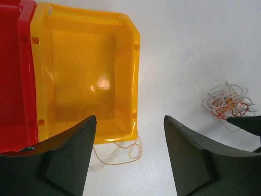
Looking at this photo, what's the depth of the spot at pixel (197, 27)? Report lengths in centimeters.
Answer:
31.2 cm
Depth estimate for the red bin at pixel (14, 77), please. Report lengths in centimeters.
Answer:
22.4 cm
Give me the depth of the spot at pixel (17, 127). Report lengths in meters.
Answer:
0.230 m
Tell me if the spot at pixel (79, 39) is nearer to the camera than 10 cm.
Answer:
No
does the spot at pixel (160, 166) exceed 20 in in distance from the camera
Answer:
No
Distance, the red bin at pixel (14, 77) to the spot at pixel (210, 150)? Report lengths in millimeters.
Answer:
259 mm
